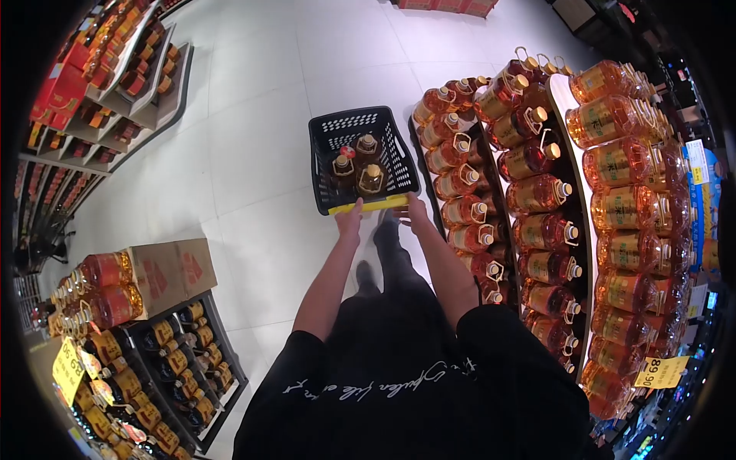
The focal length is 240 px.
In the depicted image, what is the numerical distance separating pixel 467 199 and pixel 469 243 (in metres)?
0.235

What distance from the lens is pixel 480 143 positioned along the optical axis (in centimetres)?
114.8

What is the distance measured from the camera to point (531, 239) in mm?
855

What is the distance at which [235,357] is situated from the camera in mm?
1370

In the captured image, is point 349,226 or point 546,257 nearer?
point 349,226

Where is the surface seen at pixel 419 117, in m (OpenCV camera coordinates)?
(0.282, -0.727, 1.339)

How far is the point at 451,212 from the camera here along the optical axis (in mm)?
1276

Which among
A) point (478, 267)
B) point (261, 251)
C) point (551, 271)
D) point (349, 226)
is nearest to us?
point (349, 226)

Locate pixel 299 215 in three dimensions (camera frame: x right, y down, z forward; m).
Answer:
(-0.470, -0.114, 1.434)

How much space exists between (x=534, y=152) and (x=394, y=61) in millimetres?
1402

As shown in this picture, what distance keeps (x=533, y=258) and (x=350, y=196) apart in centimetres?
107.1

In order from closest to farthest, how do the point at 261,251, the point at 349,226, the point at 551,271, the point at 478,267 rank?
the point at 349,226
the point at 551,271
the point at 478,267
the point at 261,251

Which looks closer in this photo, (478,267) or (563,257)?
(563,257)

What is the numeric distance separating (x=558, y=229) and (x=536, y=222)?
11.2 centimetres

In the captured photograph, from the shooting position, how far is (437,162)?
128.2 centimetres

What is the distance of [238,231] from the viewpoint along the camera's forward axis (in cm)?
142.0

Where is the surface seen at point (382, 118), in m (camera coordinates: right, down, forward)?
(0.037, -0.549, 1.038)

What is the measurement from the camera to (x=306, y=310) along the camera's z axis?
1.402 ft

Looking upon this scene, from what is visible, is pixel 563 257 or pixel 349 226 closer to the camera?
pixel 349 226

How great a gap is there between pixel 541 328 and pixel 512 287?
393mm

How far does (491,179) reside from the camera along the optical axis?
1.191 m

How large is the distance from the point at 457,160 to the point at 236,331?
179.6 cm

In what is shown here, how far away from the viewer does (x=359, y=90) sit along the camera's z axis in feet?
5.107
